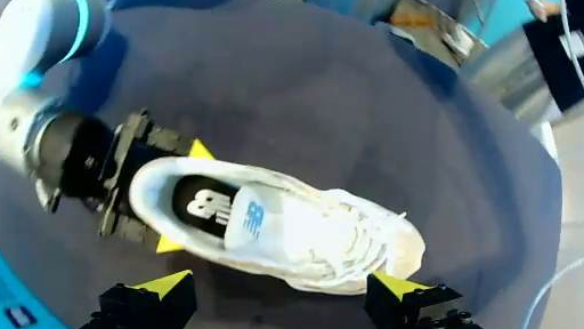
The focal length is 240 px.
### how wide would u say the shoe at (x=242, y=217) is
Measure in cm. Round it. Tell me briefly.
Edge to edge, the shoe at (x=242, y=217) spans 8 centimeters.

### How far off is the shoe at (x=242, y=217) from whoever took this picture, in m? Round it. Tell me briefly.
The range from the camera to the shoe at (x=242, y=217) is 0.17 meters.

